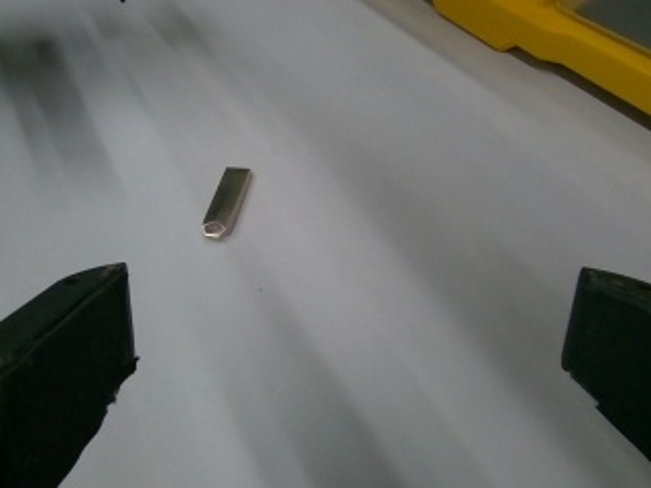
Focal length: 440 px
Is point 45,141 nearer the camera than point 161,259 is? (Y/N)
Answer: N
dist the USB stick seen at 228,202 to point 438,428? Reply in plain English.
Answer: As the crow flies, the USB stick seen at 228,202 to point 438,428 is 122 millimetres.
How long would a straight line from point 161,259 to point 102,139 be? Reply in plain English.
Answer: Straight-line distance, point 161,259 to point 102,139: 95 millimetres.
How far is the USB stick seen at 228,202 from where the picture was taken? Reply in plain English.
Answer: From the lens, the USB stick seen at 228,202 is about 195 millimetres away.
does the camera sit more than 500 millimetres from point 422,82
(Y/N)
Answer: N
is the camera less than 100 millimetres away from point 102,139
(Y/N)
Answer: N
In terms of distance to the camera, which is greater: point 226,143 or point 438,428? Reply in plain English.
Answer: Of the pair point 226,143 and point 438,428, the one farther out is point 226,143.
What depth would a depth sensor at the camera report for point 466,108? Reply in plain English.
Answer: Measured from the camera, point 466,108 is 218 millimetres away.
